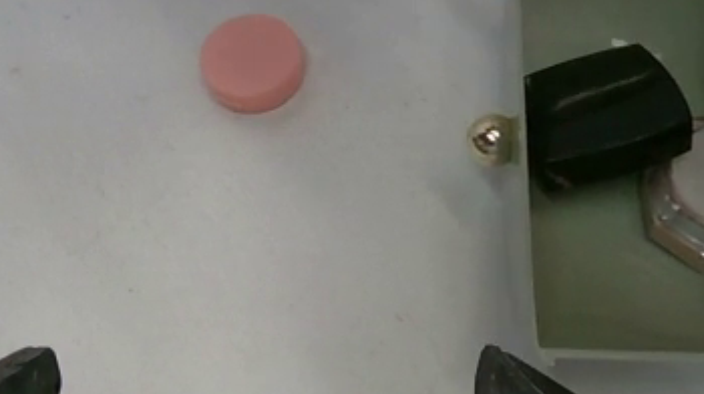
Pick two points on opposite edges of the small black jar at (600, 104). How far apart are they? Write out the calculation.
Real size: about 5.5 cm
Endpoints: (587, 56), (620, 176)
Size in pixels = sqrt((620 - 587)^2 + (176 - 56)^2) = 124 px
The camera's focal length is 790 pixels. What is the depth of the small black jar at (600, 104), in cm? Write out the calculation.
Depth = focal length * real size / size in pixels = 790 * 5.5 / 124 = 35.0 cm
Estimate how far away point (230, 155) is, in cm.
41.7
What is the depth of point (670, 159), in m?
0.335
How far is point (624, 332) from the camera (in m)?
0.353
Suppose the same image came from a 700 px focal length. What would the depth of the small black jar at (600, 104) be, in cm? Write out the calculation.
Depth = focal length * real size / size in pixels = 700 * 5.5 / 124 = 31.0 cm
